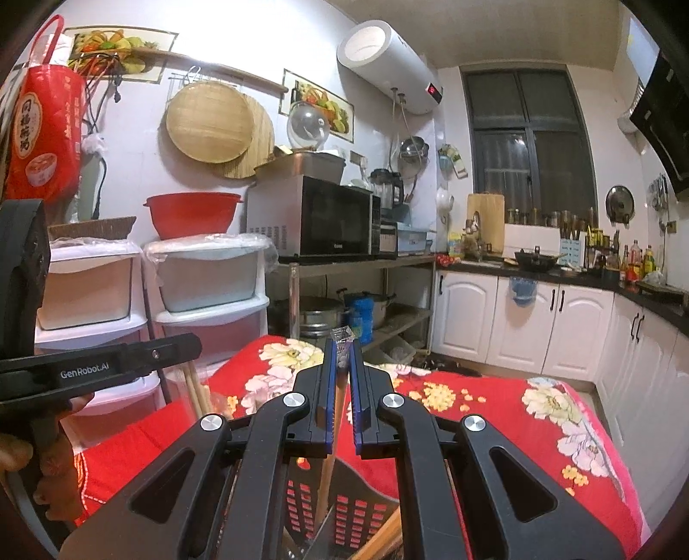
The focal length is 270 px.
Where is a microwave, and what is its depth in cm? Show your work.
Position in the image: (312, 218)
Edge pixels: (313, 178), (313, 258)
Size in the image = 258 - 178 = 80 px
Real size ≈ 26.2 cm
Depth = focal length * real size / size in the image = 270 * 26.2 / 80 = 88.4 cm
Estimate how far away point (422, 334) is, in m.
1.721
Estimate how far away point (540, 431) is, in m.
0.287
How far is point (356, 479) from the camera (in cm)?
14.2
